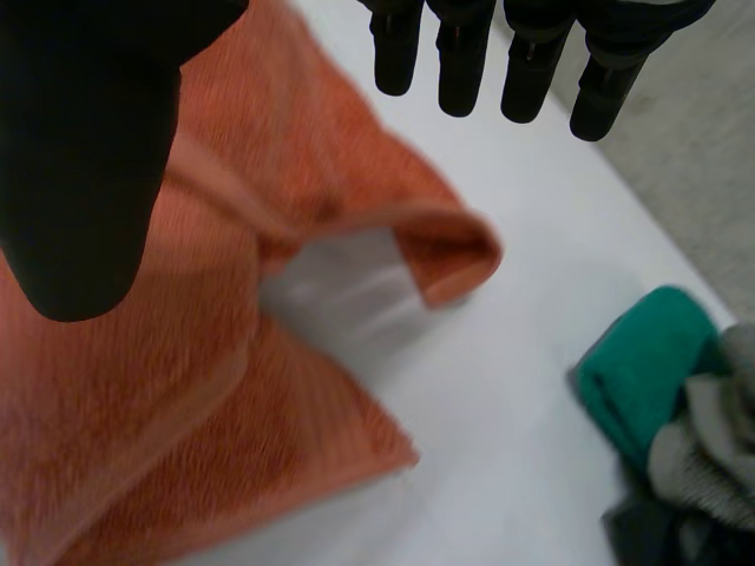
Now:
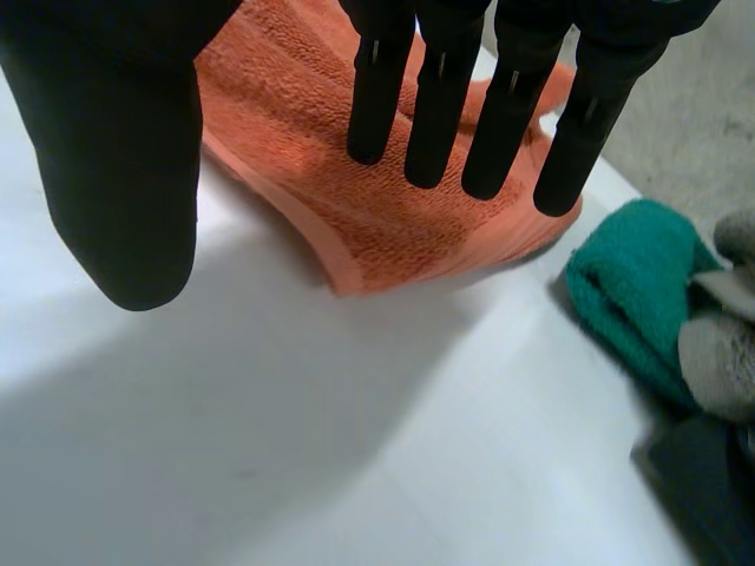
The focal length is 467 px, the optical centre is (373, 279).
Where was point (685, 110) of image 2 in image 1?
[739, 191]
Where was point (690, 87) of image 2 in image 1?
[747, 172]
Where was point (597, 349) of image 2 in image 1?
[594, 432]
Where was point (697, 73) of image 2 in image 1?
out of view
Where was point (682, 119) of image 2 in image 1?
[735, 199]
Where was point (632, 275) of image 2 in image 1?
[628, 385]
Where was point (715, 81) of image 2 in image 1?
out of view
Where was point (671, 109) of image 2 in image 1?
[726, 188]
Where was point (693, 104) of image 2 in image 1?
[747, 187]
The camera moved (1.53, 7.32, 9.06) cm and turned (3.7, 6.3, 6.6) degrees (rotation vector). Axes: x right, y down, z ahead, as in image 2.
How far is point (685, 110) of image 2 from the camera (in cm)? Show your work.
In image 1: (739, 191)
Lens distortion: small
With the camera's turn undone = (739, 191) rotated by (-3.7, -6.3, -6.6) degrees = (649, 192)
Shift in y = 192 − 110 = 82 px
Pixels from centre = 192 − 279 = -87 px
Depth = (focal length × move down − pixels from centre × move ahead) / shift = (467 × 7.32 − (-87) × 9.06) / 82 = (3418.44 − (-788.22)) / 82 = 4206.66 / 82 = 51.3 cm
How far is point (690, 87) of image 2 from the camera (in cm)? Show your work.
In image 1: (747, 172)
Lens distortion: small
With the camera's turn undone = (747, 172) rotated by (-3.7, -6.3, -6.6) degrees = (653, 174)
Shift in y = 174 − 87 = 87 px
Pixels from centre = 174 − 279 = -105 px
Depth = (focal length × move down − pixels from centre × move ahead) / shift = (467 × 7.32 − (-105) × 9.06) / 87 = (3418.44 − (-951.3)) / 87 = 4369.74 / 87 = 50.2 cm
